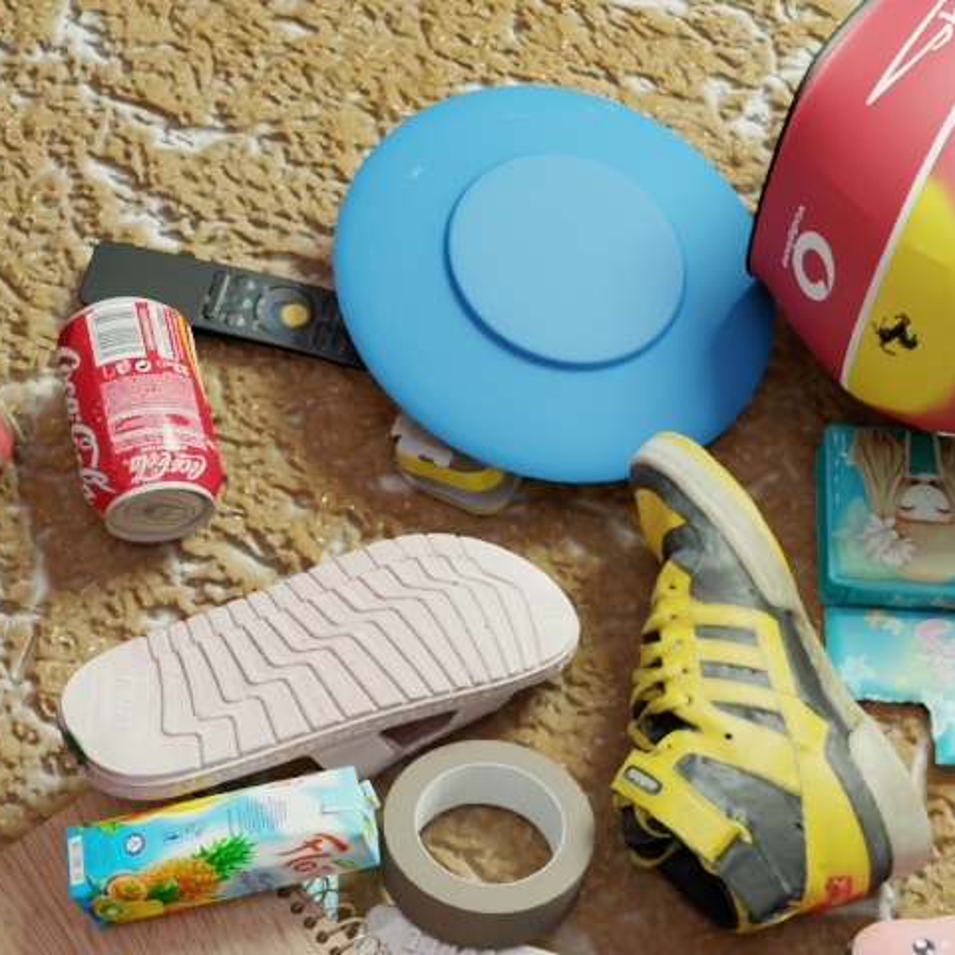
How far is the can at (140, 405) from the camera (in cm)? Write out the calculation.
Edge pixels: (114, 299), (166, 540)
Actual size parallel to the image plane ~ 11.8 cm
Apparent size = sqrt((166 - 114)**2 + (540 - 299)**2) = 247 px
Focal length ~ 1830 px
Distance from the camera = focal length * actual size / apparent size = 1830 * 11.8 / 247 = 87.4 cm
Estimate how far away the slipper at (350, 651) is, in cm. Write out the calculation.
Edge pixels: (84, 773), (558, 585)
Actual size parallel to the image plane ~ 23.2 cm
Apparent size = sqrt((558 - 84)**2 + (773 - 585)**2) = 510 px
Distance from the camera = focal length * actual size / apparent size = 1830 * 23.2 / 510 = 83.2 cm
